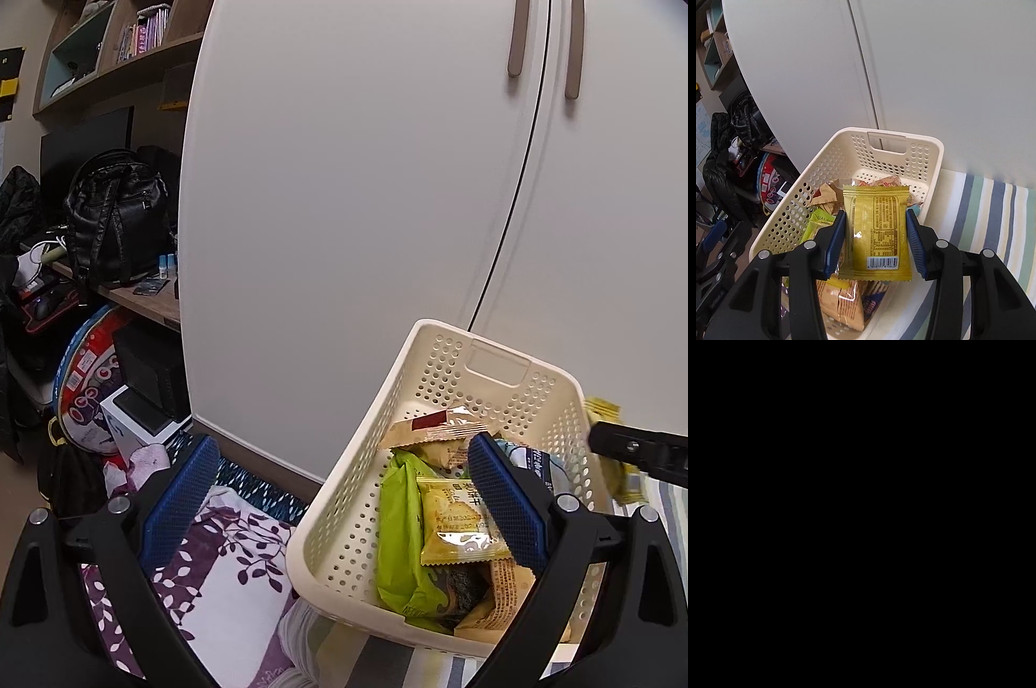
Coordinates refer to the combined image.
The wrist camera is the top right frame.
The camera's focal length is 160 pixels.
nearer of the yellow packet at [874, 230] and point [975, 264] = point [975, 264]
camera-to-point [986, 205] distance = 231mm
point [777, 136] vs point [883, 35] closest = point [883, 35]
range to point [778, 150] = 688mm
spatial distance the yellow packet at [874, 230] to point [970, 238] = 201mm
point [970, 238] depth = 206mm
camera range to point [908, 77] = 205mm
